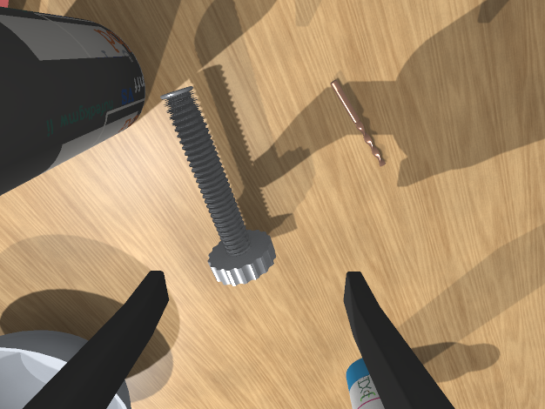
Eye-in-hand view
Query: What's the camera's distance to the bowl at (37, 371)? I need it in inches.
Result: 10
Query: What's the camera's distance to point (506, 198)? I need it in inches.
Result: 7
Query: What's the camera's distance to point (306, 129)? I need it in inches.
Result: 6
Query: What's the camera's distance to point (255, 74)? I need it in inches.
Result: 6
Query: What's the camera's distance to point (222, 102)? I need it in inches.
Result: 6
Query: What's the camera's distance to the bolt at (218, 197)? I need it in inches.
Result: 6
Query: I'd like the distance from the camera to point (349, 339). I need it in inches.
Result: 9
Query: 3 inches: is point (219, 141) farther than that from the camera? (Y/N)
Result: Y
